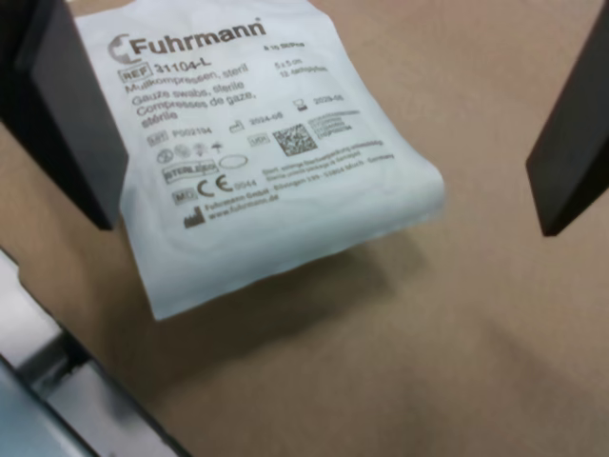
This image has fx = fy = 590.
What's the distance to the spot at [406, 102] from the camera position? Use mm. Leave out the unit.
201
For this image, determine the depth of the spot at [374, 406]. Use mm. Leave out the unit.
136
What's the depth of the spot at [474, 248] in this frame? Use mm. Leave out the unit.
168
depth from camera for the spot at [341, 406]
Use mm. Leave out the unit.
134
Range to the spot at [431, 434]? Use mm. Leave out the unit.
134
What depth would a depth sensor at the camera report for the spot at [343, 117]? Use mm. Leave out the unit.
146
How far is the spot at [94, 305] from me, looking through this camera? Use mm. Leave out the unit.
137
